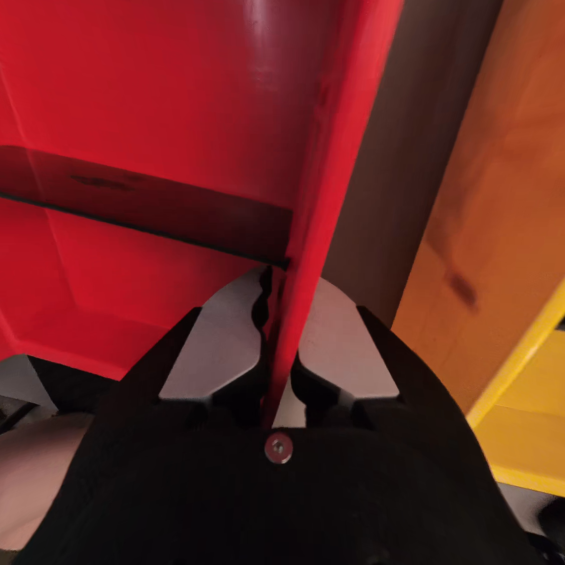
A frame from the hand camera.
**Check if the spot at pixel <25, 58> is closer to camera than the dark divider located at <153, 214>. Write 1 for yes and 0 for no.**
0

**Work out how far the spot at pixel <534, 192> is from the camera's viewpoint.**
The camera is 0.059 meters from the spot at pixel <534, 192>.

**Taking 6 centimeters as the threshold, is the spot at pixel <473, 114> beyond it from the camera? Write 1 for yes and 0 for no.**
1

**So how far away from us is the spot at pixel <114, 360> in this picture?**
Estimated at 0.178 meters.

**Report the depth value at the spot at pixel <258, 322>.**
I'd say 0.105 meters.

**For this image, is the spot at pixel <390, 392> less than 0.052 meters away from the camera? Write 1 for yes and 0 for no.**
0

